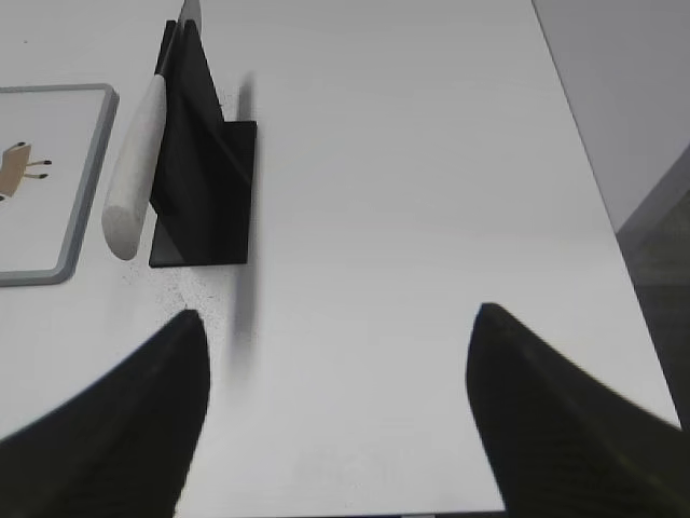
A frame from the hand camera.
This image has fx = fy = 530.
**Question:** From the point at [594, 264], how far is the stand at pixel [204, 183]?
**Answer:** Looks like 31.9 centimetres.

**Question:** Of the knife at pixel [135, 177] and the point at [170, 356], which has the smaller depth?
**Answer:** I'd say the point at [170, 356].

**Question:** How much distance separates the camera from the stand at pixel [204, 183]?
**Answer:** I'd say 42.3 centimetres.

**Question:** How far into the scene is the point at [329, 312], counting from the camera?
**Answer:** Its depth is about 41.0 centimetres.

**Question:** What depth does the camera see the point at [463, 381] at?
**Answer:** 38.2 centimetres or so.

